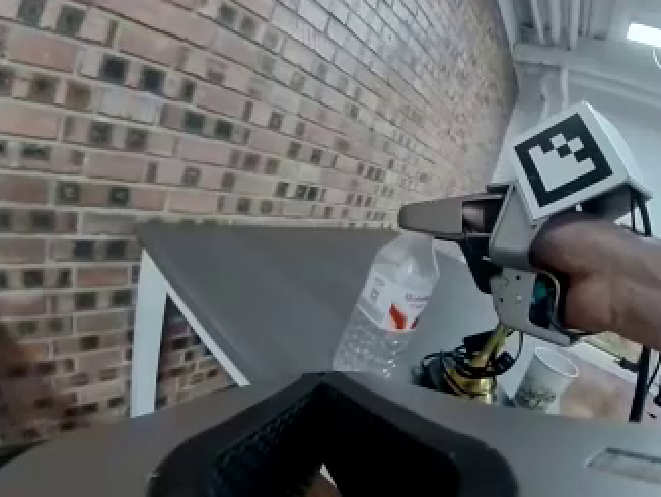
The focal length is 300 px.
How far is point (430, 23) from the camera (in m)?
1.143
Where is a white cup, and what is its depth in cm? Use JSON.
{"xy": [552, 370], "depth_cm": 32.6}
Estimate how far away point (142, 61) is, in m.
0.506
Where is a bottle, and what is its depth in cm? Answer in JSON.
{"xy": [398, 285], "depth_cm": 29.0}
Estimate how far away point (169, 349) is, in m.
0.782
